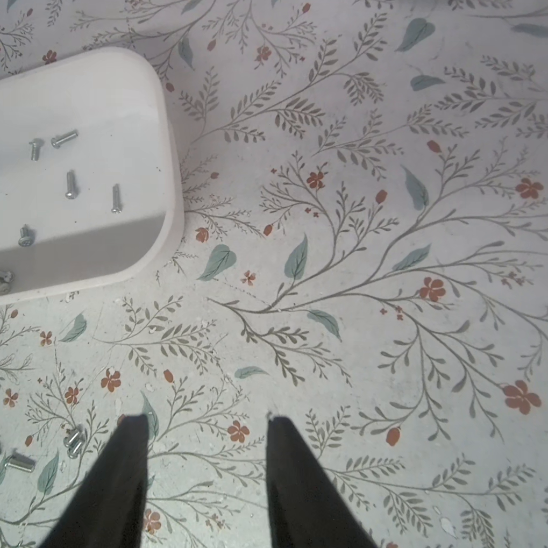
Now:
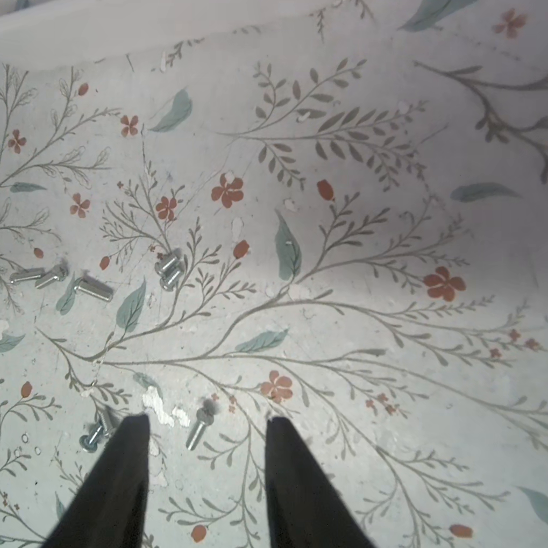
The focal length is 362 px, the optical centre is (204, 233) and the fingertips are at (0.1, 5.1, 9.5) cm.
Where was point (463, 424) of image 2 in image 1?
[261, 527]
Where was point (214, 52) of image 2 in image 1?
[99, 290]
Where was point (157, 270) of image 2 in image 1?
[65, 443]
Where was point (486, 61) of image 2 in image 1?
[240, 297]
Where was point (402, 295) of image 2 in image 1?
[217, 442]
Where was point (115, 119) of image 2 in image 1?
[36, 334]
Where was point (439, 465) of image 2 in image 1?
out of view
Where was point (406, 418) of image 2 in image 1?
[230, 529]
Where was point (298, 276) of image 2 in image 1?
[158, 436]
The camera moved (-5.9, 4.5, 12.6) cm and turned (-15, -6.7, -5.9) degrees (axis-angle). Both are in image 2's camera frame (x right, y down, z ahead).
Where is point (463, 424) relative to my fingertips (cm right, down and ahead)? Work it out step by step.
In image 1: (261, 527)
Lens distortion: small
Corrected for the turn = (261, 527) rotated by (15, 6.7, 5.9) degrees = (271, 404)
Shift in x = 271 − 463 = -192 px
Pixels from centre = 271 − 204 = 67 px
Depth = (focal length × move right − pixels from centre × move ahead) ÷ shift = (362 × (-5.9) − 67 × 12.6) ÷ (-192) = (-2135.8 − 844.2) ÷ (-192) = -2980 ÷ (-192) = 15.5 cm
Right of the camera ≈ 11.1 cm
Down from the camera ≈ 7.7 cm
Offset = (right, down, depth) − fingertips = (11.1, 7.7, 15.5) − (0.1, 5.1, 9.5) = (11.0, 2.6, 6.0) cm
If I closed now, would that point be between the fingertips? no
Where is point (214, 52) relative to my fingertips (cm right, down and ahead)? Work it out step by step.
In image 1: (99, 290)
Lens distortion: small, but non-square pixels can throw off triangulation
Depth ≈ 19.3 cm
Right of the camera ≈ 0.6 cm
Down from the camera ≈ -9.0 cm
Offset = (right, down, depth) − fingertips = (0.6, -9.0, 19.3) − (0.1, 5.1, 9.5) = (0.5, -14.1, 9.8) cm
If I closed now, would that point be between the fingertips? no
